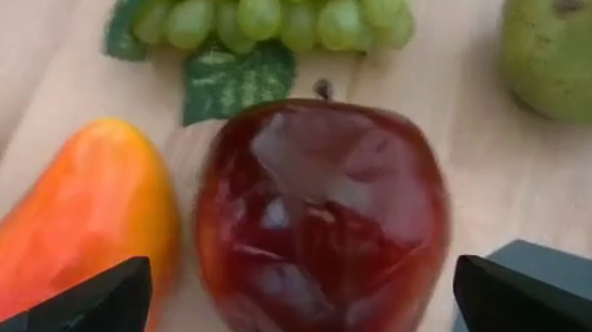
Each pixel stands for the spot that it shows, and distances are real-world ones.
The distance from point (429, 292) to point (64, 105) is 16.9 centimetres.
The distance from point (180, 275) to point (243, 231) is 6.7 centimetres.
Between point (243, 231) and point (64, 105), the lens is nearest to point (243, 231).
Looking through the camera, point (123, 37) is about 17.7 centimetres away.
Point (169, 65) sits 20.1 centimetres from the camera.
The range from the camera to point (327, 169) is 11.9 centimetres.
